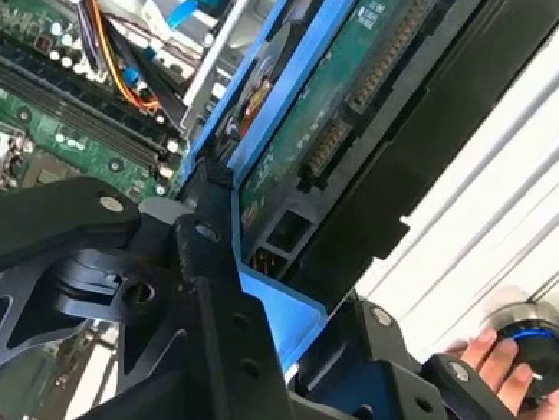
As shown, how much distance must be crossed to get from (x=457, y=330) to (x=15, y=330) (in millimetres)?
474

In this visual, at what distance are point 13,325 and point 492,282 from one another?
1.502 ft

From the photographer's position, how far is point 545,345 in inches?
18.59

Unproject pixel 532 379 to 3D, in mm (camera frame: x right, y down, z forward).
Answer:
(202, 136, 466)

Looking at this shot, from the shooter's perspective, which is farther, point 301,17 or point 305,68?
point 301,17

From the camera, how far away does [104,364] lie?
50.0 centimetres

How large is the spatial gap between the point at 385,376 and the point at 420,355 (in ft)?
1.48

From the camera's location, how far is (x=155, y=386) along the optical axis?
0.263ft

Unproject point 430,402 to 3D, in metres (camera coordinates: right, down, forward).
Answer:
(0.026, 0.033, 0.099)

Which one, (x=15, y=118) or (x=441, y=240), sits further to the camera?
(x=441, y=240)

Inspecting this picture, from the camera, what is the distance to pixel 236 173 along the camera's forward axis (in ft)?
0.52

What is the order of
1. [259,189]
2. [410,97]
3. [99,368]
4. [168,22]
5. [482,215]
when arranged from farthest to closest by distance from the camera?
[99,368] > [482,215] > [168,22] > [259,189] > [410,97]

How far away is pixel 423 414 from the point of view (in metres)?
0.09

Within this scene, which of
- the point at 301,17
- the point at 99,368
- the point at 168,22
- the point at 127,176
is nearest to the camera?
the point at 301,17

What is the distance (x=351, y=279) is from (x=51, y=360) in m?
0.40

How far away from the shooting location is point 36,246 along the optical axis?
89mm

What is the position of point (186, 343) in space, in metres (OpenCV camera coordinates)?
(-0.015, 0.021, 0.089)

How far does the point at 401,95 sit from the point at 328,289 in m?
0.05

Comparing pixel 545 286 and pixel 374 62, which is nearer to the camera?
pixel 374 62

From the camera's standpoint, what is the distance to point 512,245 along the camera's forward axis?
47.5cm

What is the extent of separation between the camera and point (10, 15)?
37.8 centimetres

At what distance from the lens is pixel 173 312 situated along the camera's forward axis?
0.10 meters
